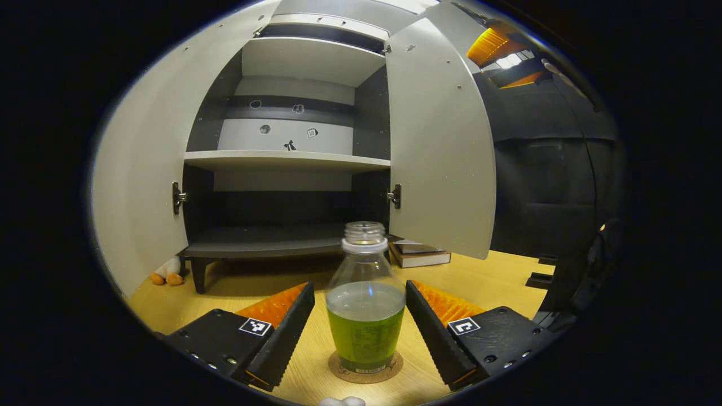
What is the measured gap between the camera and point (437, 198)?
304mm

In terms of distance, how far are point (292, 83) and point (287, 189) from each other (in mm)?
447

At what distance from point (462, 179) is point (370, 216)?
299 millimetres

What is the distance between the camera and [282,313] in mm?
92

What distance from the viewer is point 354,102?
602 millimetres

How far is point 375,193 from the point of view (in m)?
0.486

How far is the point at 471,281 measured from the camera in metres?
0.376

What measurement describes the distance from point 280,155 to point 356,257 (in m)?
0.264

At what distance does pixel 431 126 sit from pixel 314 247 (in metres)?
0.351

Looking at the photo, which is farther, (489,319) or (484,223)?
(484,223)

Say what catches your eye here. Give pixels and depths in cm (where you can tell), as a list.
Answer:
- wooden table [496,276]: 37.2 cm
- cabinet [282,160]
- round cork coaster [365,378]
- bottle [365,304]: 11.2 cm

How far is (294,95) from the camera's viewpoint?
49.4 cm

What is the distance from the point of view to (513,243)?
871mm

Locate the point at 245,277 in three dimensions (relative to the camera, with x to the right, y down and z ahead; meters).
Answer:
(-0.319, 0.213, 0.374)

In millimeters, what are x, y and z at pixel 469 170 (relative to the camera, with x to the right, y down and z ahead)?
(160, -63, 242)

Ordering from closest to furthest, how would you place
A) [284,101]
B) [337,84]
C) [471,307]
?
1. [471,307]
2. [284,101]
3. [337,84]

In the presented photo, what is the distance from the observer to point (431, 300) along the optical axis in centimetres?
10.9

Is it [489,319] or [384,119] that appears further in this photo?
[384,119]
